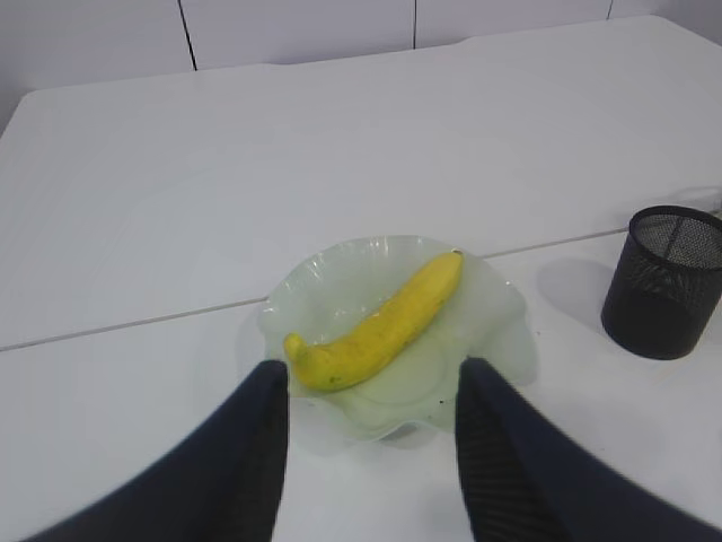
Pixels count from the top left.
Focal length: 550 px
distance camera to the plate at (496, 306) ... 47.2 cm
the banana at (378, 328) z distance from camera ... 46.5 cm
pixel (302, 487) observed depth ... 40.0 cm
